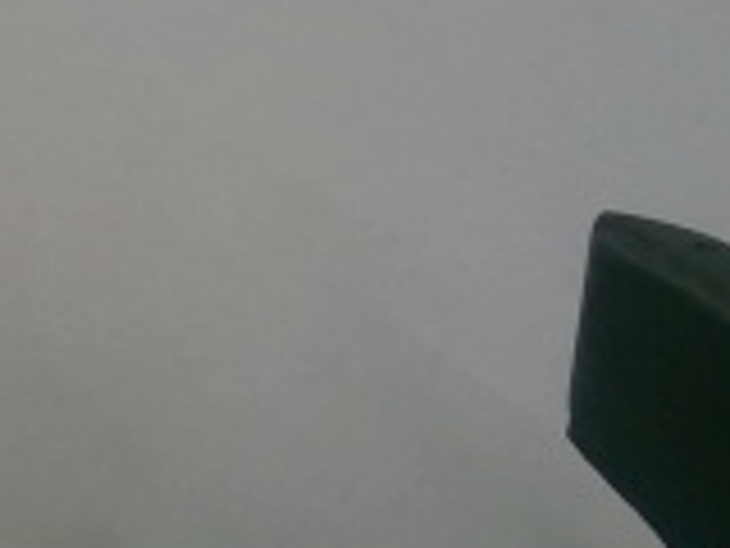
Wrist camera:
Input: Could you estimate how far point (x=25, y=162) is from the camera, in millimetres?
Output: 193 mm
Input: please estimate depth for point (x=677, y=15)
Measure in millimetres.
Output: 255 mm
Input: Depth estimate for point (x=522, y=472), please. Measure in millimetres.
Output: 172 mm
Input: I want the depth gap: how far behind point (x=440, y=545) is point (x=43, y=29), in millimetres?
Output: 57 mm
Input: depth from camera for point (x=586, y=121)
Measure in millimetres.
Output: 226 mm
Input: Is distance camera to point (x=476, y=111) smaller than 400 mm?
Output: yes
